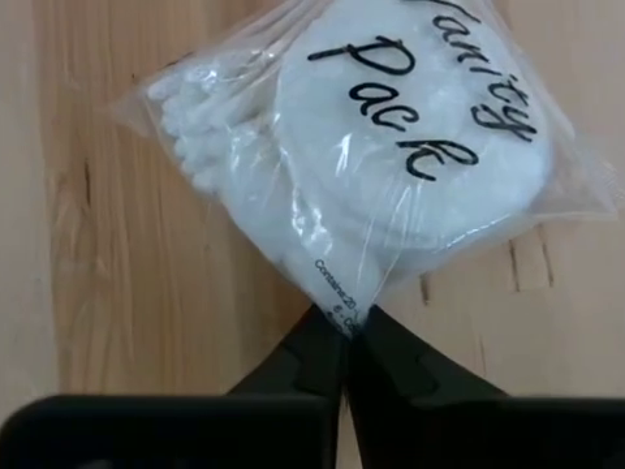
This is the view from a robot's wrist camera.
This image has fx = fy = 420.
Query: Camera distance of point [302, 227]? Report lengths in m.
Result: 0.086 meters.
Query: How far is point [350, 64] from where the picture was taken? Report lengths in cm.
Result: 8.6 centimeters.
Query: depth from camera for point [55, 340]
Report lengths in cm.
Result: 10.0 centimeters.
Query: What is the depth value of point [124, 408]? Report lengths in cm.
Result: 3.5 centimeters.
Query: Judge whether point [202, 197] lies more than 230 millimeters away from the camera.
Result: No.
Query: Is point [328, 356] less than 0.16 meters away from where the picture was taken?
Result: Yes.
